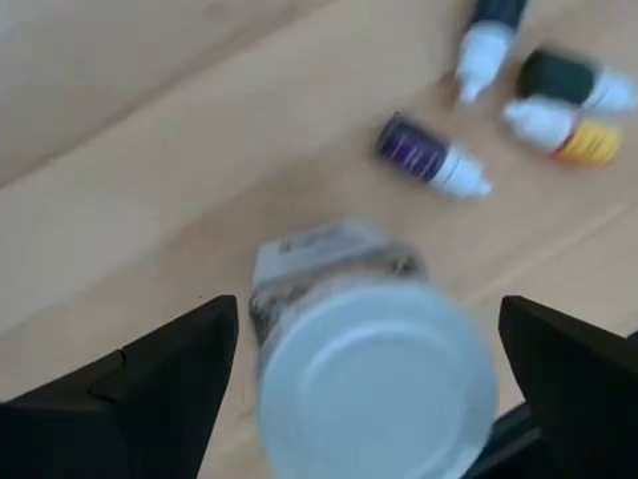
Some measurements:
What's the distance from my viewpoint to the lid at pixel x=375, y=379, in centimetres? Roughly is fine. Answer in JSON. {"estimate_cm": 8}
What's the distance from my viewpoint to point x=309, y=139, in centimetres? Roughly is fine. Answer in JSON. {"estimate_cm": 18}
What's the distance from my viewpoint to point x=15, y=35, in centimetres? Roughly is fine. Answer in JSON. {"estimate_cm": 16}
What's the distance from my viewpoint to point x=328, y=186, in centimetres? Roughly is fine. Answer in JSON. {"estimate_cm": 18}
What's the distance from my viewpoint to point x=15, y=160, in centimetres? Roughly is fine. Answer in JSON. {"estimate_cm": 17}
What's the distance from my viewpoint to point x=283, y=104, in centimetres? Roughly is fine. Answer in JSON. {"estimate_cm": 17}
